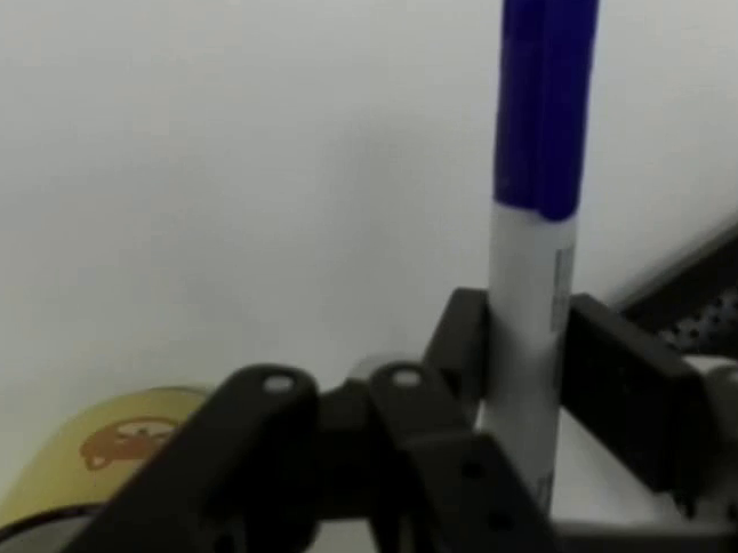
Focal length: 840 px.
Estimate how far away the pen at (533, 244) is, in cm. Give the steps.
Physical span ~ 1.5 cm
Opposite edges: (490, 241), (574, 248)
Span in pixels = sqrt((574 - 490)**2 + (248 - 241)**2) = 84 px
Depth = focal length * physical span / span in pixels = 840 * 1.5 / 84 = 15.0 cm
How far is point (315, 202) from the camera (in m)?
0.25
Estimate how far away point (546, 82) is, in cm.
13.0
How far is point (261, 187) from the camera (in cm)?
24.8
